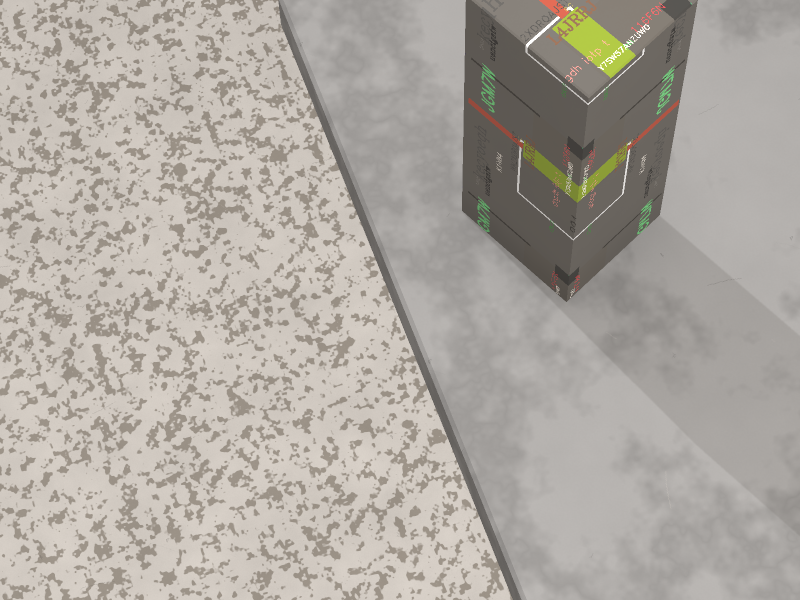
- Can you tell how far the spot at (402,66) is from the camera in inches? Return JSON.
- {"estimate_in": 49.9}
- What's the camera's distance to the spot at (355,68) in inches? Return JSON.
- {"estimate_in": 49.9}
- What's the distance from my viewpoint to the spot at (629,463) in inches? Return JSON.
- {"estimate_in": 46.1}
